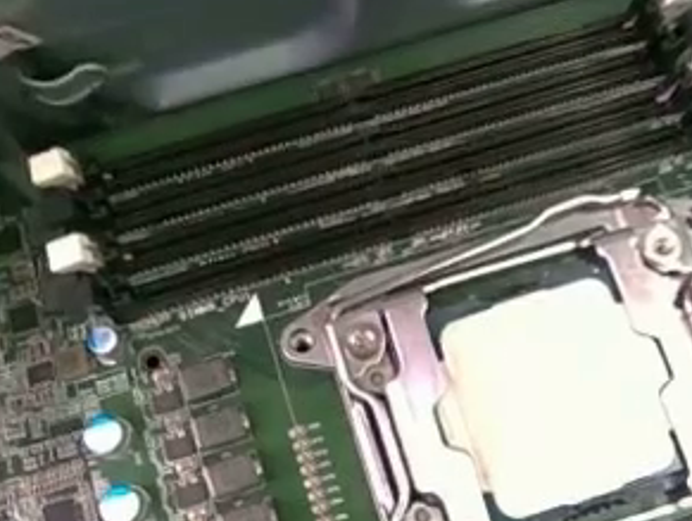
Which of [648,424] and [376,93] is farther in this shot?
[376,93]

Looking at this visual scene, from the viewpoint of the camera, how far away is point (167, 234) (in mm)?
211

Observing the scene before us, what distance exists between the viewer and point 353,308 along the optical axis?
20.7cm

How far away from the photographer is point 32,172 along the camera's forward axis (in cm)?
20.0

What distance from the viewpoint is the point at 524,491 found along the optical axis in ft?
0.627

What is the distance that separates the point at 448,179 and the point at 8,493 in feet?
0.385

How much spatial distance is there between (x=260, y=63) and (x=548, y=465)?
0.111m

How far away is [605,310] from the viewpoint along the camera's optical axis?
0.659 feet

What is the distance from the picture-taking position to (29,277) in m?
0.212

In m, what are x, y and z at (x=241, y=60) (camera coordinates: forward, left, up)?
(0.220, 0.024, 0.047)

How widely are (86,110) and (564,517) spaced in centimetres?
13.7

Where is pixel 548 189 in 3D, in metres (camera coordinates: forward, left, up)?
(0.216, -0.046, 0.016)

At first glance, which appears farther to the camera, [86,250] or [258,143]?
[258,143]

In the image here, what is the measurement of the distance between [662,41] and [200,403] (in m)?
0.132

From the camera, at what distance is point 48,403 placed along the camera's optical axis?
0.204m

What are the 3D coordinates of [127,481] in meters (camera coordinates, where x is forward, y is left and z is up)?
(0.198, 0.046, -0.046)

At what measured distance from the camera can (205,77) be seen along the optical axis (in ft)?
0.726

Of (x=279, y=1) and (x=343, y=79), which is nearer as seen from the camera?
(x=279, y=1)

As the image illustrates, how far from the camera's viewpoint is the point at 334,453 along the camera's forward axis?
0.659ft

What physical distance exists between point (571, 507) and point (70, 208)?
12.1 centimetres
